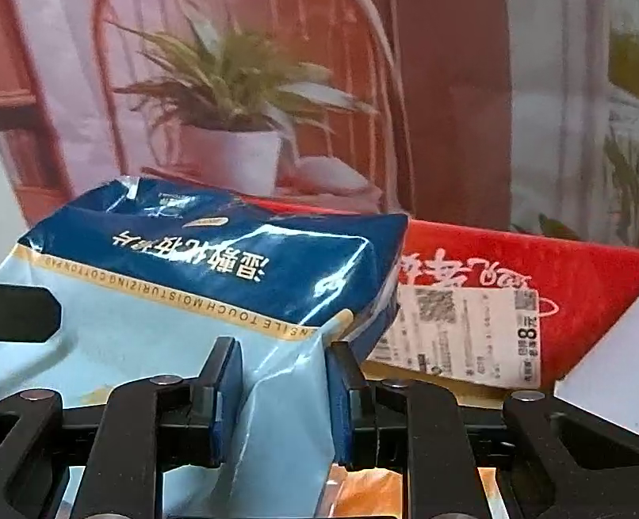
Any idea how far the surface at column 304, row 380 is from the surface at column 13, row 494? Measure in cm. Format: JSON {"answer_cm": 7.5}
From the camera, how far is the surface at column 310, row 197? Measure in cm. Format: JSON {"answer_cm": 70.8}
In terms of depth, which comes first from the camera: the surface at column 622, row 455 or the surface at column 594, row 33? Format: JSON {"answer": "surface at column 622, row 455"}
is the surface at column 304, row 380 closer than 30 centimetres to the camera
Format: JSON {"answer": true}
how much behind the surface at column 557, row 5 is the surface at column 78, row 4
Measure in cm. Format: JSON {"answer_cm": 22.5}
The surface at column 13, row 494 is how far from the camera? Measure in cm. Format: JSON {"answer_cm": 6.2}
